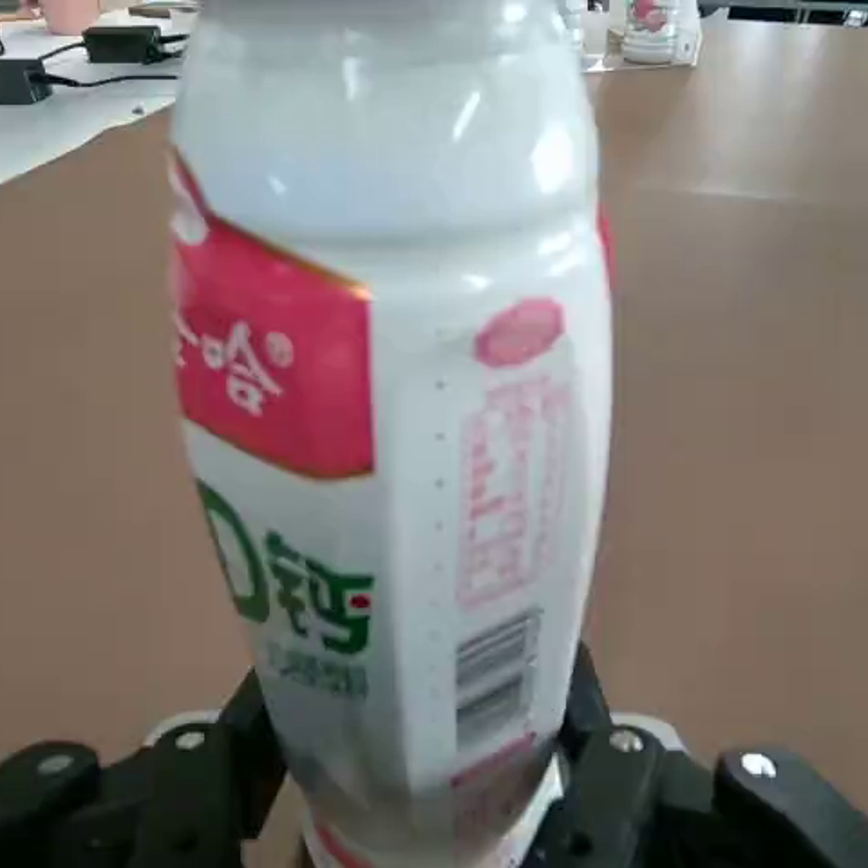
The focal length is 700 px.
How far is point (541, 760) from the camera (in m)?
0.126
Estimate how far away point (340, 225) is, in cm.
6.6
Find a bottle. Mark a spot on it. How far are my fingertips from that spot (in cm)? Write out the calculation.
Where the fingertips would meet: at (430, 671), depth ≈ 15.6 cm
Bottle: at (389, 288), depth ≈ 6.7 cm
Ahead = object depth - fingertip depth = 6.7 - 15.6 = -8.9 cm
Right of the fingertips ≈ 0.1 cm
Down from the fingertips ≈ -6.5 cm
Total distance = √(ahead² + right² + down²) = √((-8.9)² + 0.1² + (-6.5)²) = 11.0 cm
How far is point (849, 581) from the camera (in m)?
0.233
